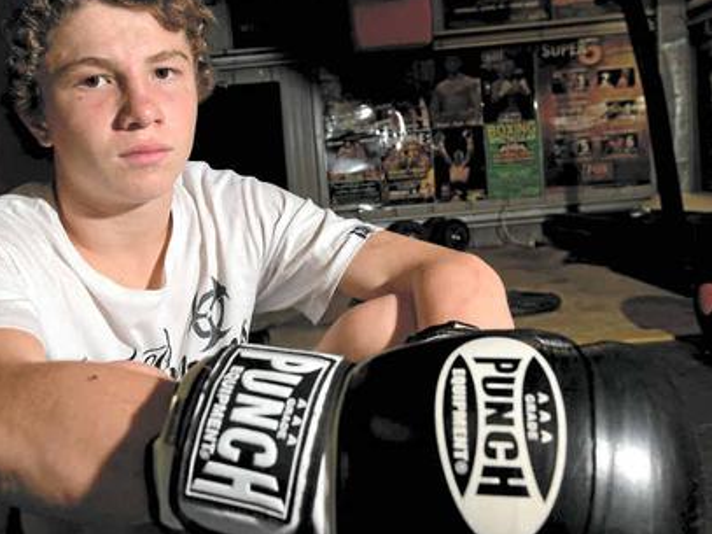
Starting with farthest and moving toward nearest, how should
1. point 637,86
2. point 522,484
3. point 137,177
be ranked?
1. point 637,86
2. point 137,177
3. point 522,484

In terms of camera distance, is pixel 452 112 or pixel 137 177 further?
pixel 452 112

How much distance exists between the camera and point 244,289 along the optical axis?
44.4 inches

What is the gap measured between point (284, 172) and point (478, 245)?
125 cm

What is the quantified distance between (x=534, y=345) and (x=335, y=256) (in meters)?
0.55

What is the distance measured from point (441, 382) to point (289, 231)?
64 cm

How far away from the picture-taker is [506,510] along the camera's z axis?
49cm

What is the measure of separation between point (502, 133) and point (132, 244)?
3760 millimetres

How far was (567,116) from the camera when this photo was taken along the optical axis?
4.53 metres

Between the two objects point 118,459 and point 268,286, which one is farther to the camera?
point 268,286

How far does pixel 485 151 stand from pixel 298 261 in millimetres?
3578

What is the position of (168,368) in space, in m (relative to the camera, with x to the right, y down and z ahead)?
(-0.26, 0.14, 1.06)

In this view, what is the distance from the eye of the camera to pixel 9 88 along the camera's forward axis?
99 centimetres

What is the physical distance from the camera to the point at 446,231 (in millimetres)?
3558

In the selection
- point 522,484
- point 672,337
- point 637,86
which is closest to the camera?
point 522,484

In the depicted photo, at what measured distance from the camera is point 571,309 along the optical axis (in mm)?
2812

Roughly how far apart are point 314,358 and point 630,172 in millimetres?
4395

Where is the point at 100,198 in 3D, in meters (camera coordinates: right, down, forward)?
(-0.32, -0.09, 0.95)

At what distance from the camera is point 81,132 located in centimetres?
90

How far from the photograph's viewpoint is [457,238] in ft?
11.7

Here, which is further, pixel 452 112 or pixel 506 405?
pixel 452 112

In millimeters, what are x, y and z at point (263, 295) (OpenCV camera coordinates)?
(-152, 46, 1245)

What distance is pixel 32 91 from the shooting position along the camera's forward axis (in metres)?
0.97
